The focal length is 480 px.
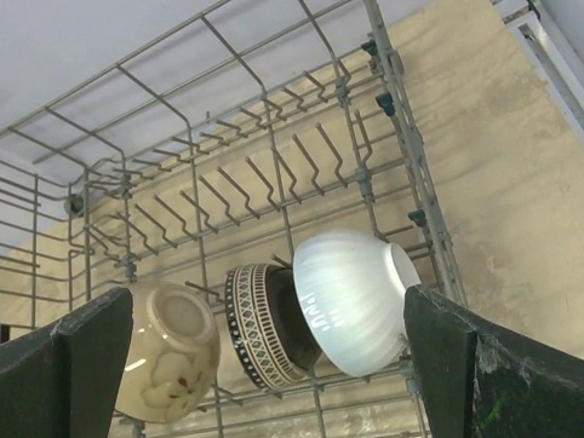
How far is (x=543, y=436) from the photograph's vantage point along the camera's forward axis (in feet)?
0.241

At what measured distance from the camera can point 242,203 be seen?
1.847ft

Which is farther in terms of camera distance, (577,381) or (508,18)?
(508,18)

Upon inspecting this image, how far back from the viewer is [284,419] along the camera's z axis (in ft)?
1.528

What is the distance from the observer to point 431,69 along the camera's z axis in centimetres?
51.6

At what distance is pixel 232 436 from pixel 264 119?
1.197ft

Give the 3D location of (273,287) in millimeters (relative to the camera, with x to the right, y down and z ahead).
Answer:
(-15, 53, 366)

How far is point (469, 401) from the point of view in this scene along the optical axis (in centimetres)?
10.0

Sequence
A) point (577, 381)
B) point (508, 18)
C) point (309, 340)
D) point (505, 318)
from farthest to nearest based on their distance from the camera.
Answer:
point (508, 18)
point (505, 318)
point (309, 340)
point (577, 381)

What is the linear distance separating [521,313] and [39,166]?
58.6 centimetres

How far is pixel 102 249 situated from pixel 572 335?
557 mm

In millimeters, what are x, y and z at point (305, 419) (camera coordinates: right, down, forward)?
(14, 197, 457)

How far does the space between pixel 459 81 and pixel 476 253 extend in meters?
0.181

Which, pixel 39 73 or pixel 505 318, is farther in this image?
pixel 39 73

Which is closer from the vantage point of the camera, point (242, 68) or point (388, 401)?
point (388, 401)

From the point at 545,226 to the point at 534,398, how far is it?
39.0 cm

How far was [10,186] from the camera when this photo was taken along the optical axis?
0.632 metres

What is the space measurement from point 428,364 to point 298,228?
397 mm

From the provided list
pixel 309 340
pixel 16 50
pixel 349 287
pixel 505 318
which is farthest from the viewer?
pixel 16 50

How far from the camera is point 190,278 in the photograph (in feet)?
1.853

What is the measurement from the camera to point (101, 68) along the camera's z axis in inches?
20.03

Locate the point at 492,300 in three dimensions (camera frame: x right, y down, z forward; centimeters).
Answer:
(17.6, 7.2, 42.0)

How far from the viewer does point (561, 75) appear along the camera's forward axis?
47.4cm
